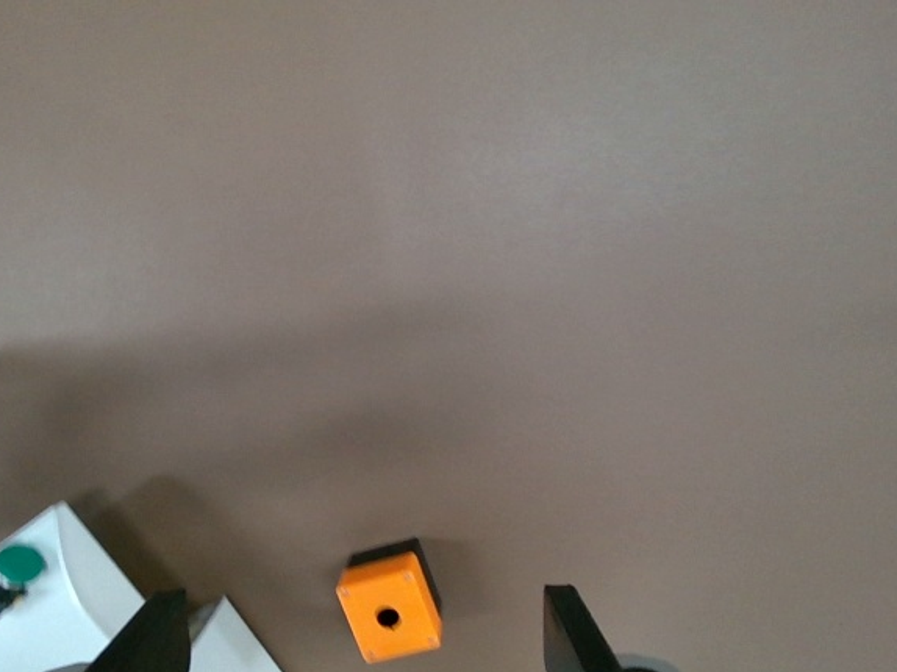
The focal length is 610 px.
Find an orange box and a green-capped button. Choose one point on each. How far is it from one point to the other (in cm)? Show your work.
Orange box: at (388, 593), depth ≈ 52.9 cm
Green-capped button: at (19, 563), depth ≈ 53.3 cm
Offset across the image ≈ 32.9 cm
Depth offset = 53.3 − 52.9 = 0.4 cm
Total distance = √(offset across the image² + depth offset²) = √(32.9² + 0.4²) = 32.9 cm
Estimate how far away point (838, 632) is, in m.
0.558
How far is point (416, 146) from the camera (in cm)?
50.0
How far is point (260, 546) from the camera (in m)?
0.606
